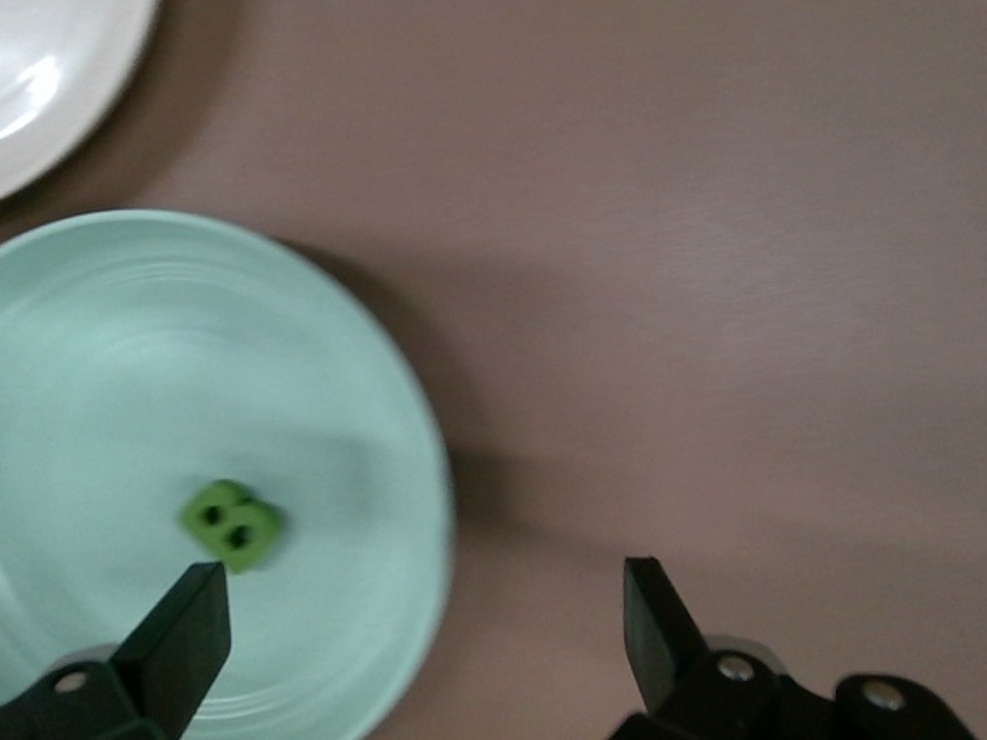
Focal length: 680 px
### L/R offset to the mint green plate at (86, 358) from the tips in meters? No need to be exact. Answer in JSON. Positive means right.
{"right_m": -0.12}

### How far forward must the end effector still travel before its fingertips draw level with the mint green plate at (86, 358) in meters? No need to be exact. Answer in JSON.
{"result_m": 0.08}

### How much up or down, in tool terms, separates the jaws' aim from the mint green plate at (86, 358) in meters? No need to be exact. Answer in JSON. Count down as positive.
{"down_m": -0.04}

